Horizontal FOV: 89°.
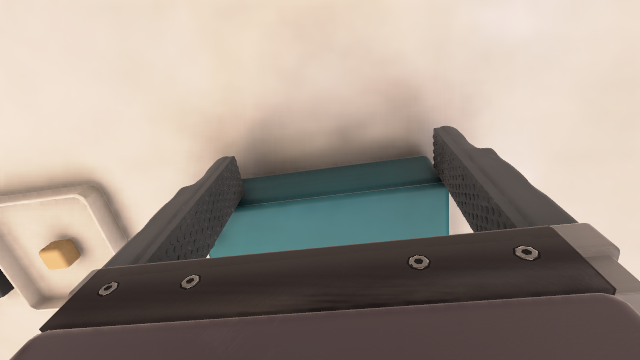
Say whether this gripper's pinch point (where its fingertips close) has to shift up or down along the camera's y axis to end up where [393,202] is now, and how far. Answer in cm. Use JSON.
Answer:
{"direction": "down", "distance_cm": 2.2}

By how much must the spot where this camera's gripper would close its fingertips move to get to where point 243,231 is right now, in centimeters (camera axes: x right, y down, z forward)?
(-5.1, 4.0, -0.1)

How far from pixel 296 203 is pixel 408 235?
0.209 feet

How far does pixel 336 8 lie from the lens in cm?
17.4

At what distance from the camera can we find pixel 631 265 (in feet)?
0.759

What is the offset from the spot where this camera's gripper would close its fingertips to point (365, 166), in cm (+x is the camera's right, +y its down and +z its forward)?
(2.1, 0.2, 1.6)

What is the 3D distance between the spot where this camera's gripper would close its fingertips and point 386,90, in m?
0.053

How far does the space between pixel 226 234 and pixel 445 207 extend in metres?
0.121

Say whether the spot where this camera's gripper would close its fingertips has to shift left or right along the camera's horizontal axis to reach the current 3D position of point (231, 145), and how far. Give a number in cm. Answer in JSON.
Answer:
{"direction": "left", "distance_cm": 6.5}

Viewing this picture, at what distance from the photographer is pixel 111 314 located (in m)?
0.068

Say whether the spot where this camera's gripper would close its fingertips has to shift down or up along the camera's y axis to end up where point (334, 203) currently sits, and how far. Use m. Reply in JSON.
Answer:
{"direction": "down", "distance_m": 0.023}

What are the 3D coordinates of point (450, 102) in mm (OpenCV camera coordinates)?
(77, -46, 191)

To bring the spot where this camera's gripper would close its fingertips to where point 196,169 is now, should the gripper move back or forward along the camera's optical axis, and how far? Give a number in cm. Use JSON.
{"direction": "forward", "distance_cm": 3.6}

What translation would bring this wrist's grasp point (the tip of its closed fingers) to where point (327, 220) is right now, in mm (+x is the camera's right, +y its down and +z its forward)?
(-3, 33, -8)

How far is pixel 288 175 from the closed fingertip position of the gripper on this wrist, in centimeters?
3.7

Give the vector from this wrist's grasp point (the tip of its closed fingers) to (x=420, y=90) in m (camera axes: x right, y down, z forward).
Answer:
(0.051, -0.042, 0.004)

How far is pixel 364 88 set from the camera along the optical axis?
0.626ft

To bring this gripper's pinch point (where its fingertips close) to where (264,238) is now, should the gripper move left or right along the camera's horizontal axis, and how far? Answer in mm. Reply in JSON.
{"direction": "left", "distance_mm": 39}

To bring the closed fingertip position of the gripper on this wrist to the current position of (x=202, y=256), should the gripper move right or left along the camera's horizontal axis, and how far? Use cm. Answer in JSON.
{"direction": "left", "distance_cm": 5.7}

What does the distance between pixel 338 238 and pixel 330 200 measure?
24 millimetres
